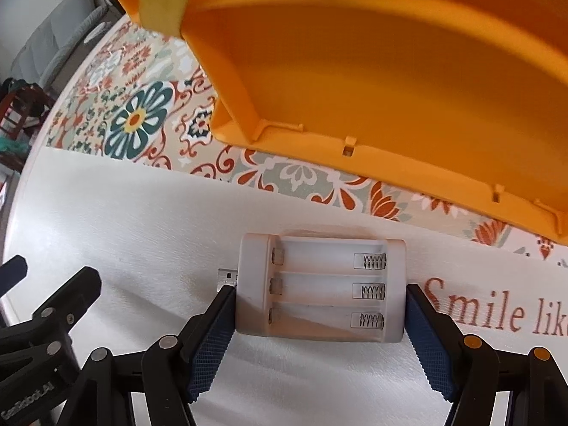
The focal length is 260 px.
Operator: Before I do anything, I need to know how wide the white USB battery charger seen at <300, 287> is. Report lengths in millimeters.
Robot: Best guess: 46 millimeters.
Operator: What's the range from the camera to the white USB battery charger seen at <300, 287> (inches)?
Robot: It's about 4.5 inches away.
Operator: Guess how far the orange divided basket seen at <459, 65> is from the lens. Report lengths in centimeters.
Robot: About 7.1 centimeters.
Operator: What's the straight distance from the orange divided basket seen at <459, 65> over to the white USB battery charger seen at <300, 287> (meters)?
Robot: ~0.109 meters
